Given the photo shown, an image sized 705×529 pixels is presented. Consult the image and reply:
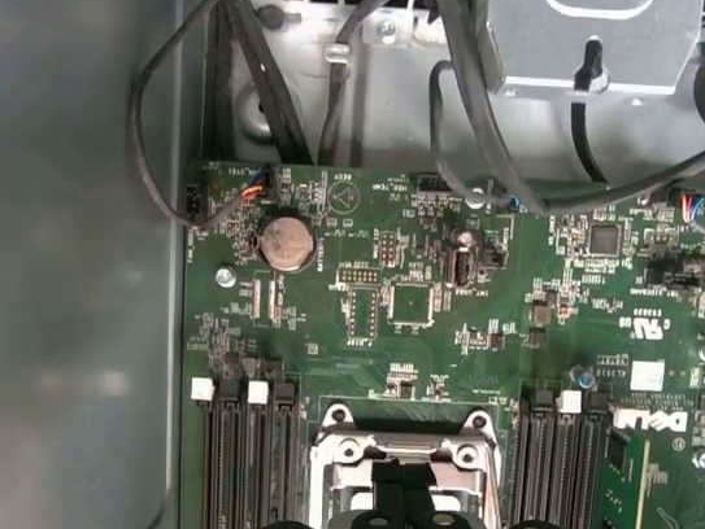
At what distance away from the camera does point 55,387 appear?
127mm

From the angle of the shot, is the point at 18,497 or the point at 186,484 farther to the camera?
the point at 186,484

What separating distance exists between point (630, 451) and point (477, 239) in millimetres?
96

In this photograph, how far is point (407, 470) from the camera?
5.81 inches

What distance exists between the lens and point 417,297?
20.4 centimetres

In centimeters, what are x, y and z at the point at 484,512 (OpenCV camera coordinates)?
(5.4, 10.2, 20.4)

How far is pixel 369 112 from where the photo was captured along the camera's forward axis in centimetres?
21.6

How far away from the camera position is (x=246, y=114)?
0.218 meters

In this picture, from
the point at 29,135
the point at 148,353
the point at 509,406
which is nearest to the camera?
the point at 29,135

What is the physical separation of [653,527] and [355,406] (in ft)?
0.446

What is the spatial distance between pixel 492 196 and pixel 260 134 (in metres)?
0.099

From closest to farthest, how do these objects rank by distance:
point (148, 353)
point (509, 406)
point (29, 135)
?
point (29, 135), point (148, 353), point (509, 406)

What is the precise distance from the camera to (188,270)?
8.12 inches

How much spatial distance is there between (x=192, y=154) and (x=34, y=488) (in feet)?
0.427

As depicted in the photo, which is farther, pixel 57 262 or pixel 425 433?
pixel 425 433

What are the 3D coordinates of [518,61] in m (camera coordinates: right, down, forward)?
(0.038, -0.046, 0.117)

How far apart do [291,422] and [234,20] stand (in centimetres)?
16.0

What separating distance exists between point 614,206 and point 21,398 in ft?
0.669

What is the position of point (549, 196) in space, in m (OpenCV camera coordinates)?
(0.077, -0.026, 0.197)

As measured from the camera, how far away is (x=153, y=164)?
18.0cm

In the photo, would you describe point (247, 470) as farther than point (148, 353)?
Yes

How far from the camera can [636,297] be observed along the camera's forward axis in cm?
20.1

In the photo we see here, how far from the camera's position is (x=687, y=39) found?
0.379ft
